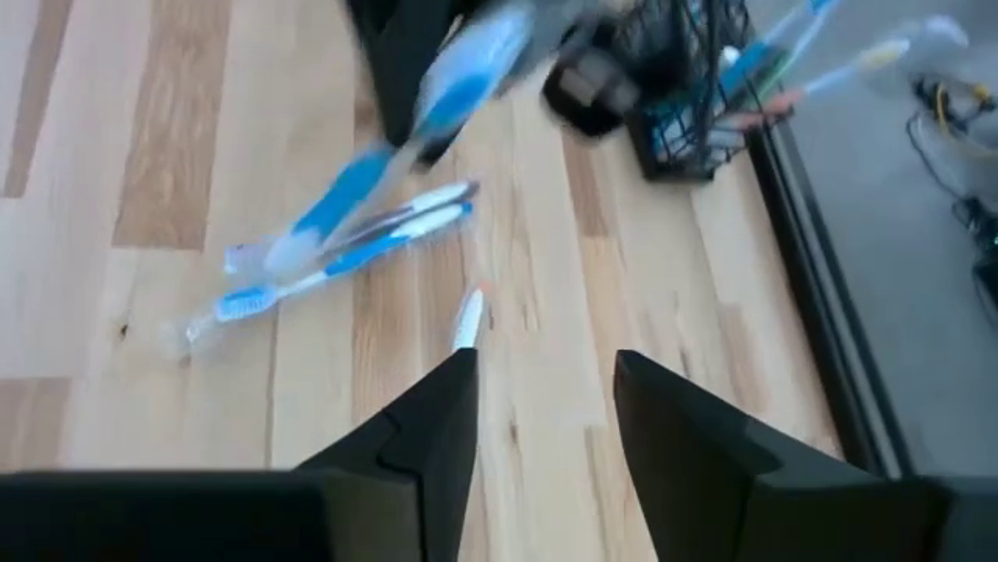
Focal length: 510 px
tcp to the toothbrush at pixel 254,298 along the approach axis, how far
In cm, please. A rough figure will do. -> 17 cm ahead.
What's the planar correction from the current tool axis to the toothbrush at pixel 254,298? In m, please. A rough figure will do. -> It's 0.15 m to the left and 0.06 m down.
